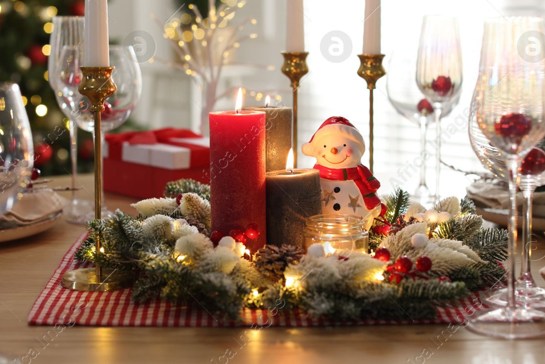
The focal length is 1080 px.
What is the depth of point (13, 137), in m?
0.767
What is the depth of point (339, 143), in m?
0.923
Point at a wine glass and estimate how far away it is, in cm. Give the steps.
Pixel: (512, 136)
Edges: (512, 18), (512, 338)
Size in the image = 338 - 18 = 320 px
Real size ≈ 23.6 cm
Depth = focal length · real size / size in the image = 1080 · 23.6 / 320 = 79.7 cm
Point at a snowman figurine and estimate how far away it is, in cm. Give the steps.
Pixel: (344, 171)
Edges: (325, 121), (366, 228)
Size in the image = √((366 - 325)² + (228 - 121)²) = 115 px
Real size ≈ 9.8 cm
Depth = focal length · real size / size in the image = 1080 · 9.8 / 115 = 92.0 cm
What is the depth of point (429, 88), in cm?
112.7
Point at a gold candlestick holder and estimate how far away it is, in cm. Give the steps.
Pixel: (96, 95)
Edges: (95, 291), (96, 67)
Size in the image = √((96 - 95)² + (291 - 67)²) = 224 px
Real size ≈ 18.2 cm
Depth = focal length · real size / size in the image = 1080 · 18.2 / 224 = 87.8 cm
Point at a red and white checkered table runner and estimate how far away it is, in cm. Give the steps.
Pixel: (170, 312)
Edges: (34, 303), (463, 319)
Size in the image = √((463 - 34)² + (319 - 303)²) = 429 px
Real size ≈ 32.9 cm
Depth = focal length · real size / size in the image = 1080 · 32.9 / 429 = 82.8 cm
